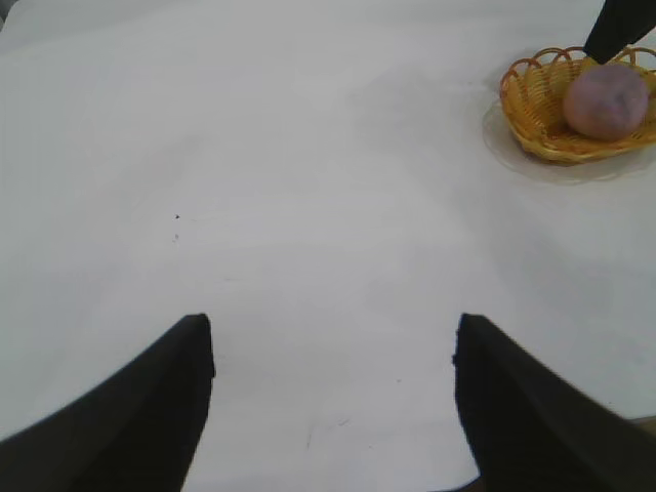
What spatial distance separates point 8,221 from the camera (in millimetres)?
416

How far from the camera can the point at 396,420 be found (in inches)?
13.15

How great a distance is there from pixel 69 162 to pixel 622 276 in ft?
1.482

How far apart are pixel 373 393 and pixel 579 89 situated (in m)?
0.301

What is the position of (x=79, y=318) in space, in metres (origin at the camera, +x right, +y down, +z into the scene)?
(-0.177, 0.059, 0.370)

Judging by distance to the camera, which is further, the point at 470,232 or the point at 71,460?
the point at 470,232

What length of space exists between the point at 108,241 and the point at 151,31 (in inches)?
10.47

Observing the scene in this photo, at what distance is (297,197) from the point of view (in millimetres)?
435

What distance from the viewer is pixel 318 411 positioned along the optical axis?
0.337 meters

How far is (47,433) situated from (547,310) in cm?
36.1

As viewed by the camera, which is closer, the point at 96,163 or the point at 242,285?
the point at 242,285

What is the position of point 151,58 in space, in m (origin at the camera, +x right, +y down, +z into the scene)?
(-0.184, -0.174, 0.533)

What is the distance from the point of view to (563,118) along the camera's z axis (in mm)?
472

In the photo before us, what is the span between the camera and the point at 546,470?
7.7cm

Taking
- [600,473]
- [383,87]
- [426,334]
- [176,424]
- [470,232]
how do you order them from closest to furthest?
1. [600,473]
2. [176,424]
3. [426,334]
4. [470,232]
5. [383,87]

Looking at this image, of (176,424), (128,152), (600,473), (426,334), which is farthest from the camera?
(128,152)

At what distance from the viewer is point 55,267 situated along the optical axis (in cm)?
39.4

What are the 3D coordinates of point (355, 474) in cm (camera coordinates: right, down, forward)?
(1.2, 14.3, 31.6)

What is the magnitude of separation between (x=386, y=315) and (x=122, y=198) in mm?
233

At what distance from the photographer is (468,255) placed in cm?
40.5

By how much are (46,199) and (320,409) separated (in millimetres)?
278

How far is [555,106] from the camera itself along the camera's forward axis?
1.551ft

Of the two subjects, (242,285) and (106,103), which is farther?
(106,103)
